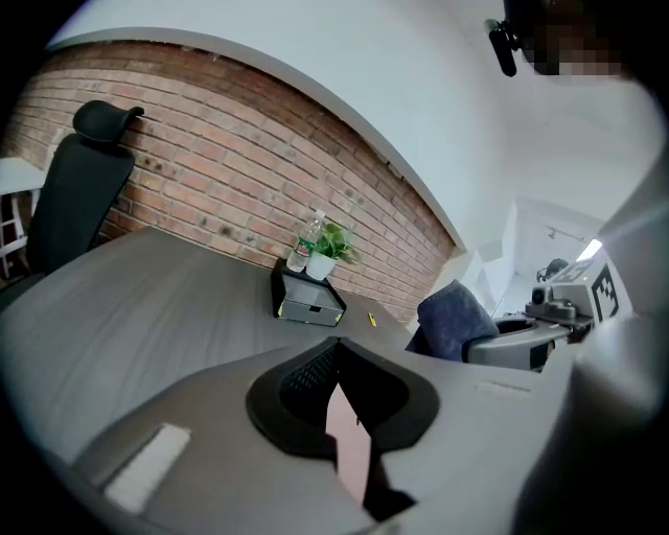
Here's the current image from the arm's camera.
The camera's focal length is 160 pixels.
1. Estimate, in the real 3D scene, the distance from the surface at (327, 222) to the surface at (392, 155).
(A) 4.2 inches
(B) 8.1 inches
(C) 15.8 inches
C
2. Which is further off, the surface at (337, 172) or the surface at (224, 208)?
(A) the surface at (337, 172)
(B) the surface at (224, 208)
A
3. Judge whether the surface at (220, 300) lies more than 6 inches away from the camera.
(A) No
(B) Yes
B
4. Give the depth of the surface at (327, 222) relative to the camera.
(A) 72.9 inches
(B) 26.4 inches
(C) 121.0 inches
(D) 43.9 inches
B
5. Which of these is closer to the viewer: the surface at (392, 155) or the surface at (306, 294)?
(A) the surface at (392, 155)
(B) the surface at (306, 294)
B
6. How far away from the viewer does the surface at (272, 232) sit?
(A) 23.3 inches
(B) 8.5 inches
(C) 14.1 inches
A
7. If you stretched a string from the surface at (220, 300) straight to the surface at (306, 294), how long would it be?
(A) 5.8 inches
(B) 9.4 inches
B
